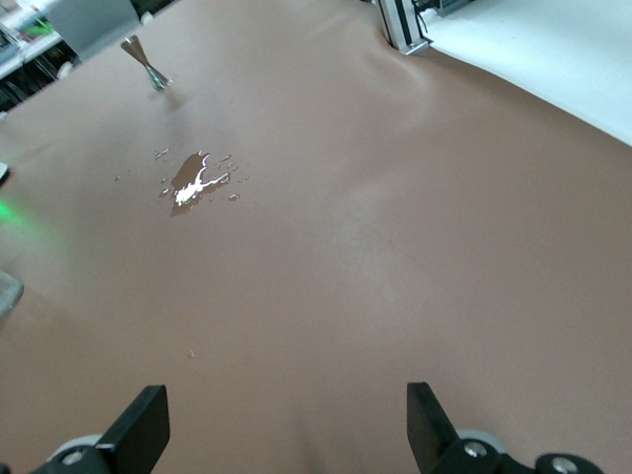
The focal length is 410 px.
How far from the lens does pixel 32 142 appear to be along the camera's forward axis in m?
1.169

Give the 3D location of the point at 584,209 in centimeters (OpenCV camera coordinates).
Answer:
(23.5, -2.4, 35.4)

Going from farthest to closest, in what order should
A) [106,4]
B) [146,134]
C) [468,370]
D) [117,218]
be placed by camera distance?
[106,4]
[146,134]
[117,218]
[468,370]

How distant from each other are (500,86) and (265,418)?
18.03 inches

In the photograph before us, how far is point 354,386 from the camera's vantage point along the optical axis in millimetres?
342

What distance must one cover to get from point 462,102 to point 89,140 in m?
0.875

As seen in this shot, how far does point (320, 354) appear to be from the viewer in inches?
14.70

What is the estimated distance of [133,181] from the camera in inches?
29.40

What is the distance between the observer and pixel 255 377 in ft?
1.265

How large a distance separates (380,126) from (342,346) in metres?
0.307

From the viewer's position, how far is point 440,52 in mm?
592

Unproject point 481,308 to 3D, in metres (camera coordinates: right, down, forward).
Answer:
(0.138, 0.060, 0.338)

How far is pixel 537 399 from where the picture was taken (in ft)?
0.922

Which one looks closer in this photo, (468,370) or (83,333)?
(468,370)

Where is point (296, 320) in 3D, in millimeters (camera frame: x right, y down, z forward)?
(-20, 83, 408)

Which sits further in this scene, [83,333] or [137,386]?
[83,333]

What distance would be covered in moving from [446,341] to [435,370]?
0.026 meters

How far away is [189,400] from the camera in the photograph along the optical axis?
1.313 ft

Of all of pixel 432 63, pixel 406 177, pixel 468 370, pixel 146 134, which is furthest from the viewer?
pixel 146 134

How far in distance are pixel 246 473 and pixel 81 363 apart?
0.950 ft

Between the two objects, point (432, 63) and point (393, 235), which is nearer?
point (393, 235)

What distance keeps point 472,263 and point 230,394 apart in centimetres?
25.7

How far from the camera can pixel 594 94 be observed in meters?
0.435
